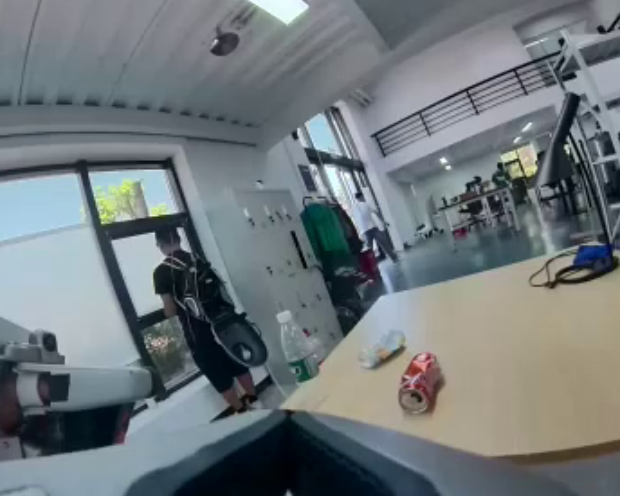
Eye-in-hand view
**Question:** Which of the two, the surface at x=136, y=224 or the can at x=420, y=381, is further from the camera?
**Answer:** surface at x=136, y=224

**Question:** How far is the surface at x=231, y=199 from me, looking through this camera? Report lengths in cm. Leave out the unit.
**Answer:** 223.3

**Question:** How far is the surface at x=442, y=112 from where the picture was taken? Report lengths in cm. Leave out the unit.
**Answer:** 472.6

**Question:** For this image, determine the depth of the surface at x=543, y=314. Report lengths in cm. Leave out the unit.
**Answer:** 54.1

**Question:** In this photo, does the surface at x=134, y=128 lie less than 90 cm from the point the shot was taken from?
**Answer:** No

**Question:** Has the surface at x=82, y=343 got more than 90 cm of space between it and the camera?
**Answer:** Yes

